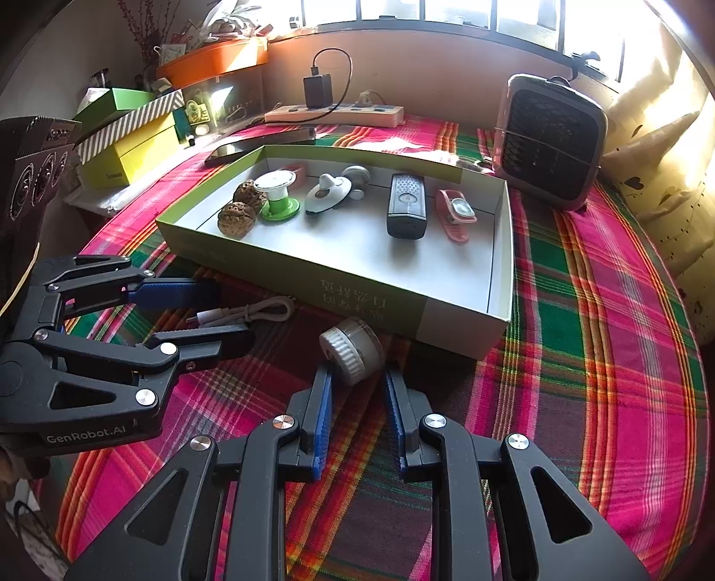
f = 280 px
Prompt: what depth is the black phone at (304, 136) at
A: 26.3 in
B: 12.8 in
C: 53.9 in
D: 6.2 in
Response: B

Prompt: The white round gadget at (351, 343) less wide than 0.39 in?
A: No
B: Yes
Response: A

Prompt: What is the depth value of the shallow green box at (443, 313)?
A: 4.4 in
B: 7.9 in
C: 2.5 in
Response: A

